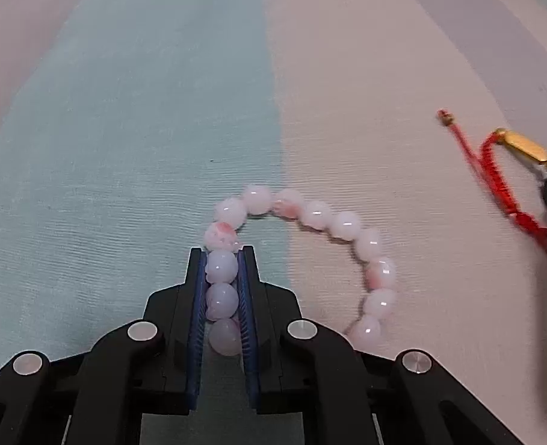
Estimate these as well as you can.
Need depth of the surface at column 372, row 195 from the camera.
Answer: Maybe 0.153 m.
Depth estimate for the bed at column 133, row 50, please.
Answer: 0.191 m or so.
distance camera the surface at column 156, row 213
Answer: It's 0.137 m away.
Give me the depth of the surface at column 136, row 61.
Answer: I'd say 0.185 m.
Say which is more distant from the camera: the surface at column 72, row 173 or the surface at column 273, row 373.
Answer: The surface at column 72, row 173 is further.
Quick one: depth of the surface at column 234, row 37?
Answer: Looks like 0.205 m.
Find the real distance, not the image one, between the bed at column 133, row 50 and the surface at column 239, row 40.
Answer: The distance is about 0.065 m.
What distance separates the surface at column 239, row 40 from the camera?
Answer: Around 0.203 m.
